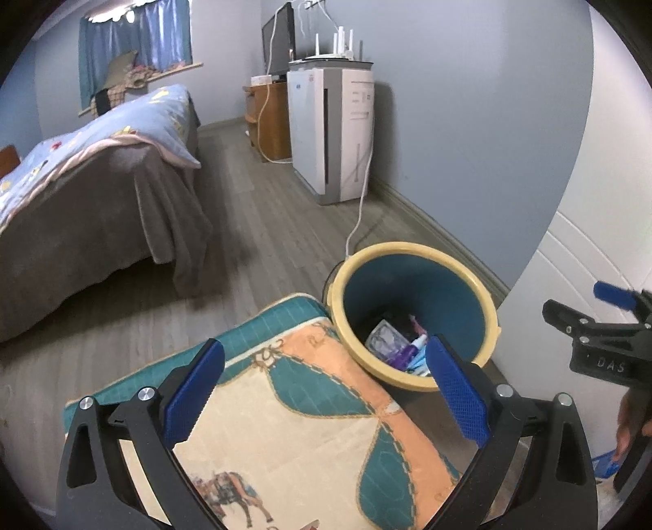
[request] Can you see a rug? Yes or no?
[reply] yes
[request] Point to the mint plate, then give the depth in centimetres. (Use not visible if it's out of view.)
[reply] not visible
